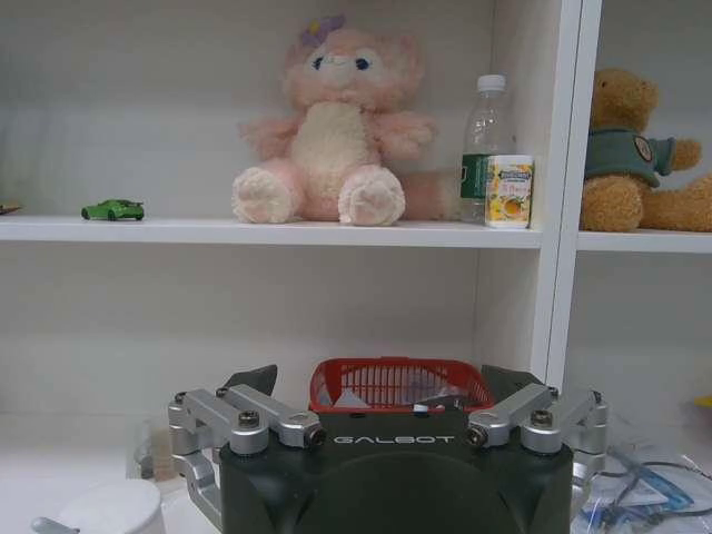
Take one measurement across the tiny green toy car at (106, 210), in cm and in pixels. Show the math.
Actual size: about 7.7 cm
Endpoints: (81, 210), (142, 210)
Size in pixels = 142 - 81 = 61 px
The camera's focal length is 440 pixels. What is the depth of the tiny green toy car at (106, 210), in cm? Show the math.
Distance from the camera = focal length * actual size / size in pixels = 440 * 7.7 / 61 = 55.5 cm
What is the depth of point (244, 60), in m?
0.65
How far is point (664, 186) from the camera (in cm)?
68.5
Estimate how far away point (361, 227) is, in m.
0.47
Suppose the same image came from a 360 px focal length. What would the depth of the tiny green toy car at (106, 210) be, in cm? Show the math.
Distance from the camera = focal length * actual size / size in pixels = 360 * 7.7 / 61 = 45.4 cm
